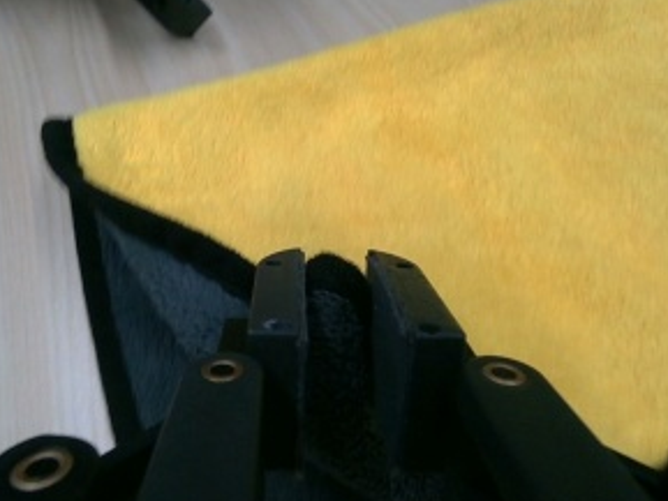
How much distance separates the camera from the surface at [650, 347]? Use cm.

15.4 cm.

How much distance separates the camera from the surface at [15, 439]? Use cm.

13.7 cm.

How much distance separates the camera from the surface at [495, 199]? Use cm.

18.1 cm.

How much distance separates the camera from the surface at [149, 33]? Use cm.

23.7 cm.

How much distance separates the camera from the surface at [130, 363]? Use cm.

14.3 cm.

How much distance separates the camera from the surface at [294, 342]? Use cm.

7.8 cm.

